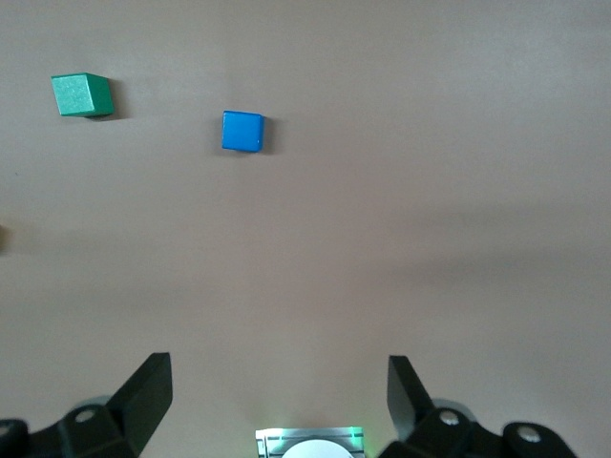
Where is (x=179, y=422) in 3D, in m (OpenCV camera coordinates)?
(-0.234, 0.349, 0.666)

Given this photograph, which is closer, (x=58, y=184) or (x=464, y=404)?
(x=58, y=184)

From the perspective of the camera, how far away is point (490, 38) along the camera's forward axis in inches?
19.68

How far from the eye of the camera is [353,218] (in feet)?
1.856

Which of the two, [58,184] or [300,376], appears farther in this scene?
[300,376]

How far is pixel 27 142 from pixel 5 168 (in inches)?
2.20

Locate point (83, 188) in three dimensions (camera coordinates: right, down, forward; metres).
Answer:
(-0.343, -0.064, 0.560)

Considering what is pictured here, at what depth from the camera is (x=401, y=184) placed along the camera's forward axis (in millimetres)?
551

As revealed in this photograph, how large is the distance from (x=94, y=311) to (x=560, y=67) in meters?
0.802

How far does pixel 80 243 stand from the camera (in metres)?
0.583

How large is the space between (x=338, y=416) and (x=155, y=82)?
2.041 ft

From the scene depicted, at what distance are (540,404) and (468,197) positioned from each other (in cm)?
40.3

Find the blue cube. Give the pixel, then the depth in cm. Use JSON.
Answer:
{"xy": [243, 132], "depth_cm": 49.0}

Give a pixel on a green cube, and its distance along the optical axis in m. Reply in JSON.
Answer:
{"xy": [82, 93], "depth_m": 0.480}

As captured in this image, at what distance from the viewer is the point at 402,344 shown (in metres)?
0.618

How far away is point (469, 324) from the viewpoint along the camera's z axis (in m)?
0.607

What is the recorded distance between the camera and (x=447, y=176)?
54.7cm

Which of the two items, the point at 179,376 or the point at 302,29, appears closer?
the point at 302,29

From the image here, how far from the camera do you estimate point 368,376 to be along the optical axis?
635 millimetres
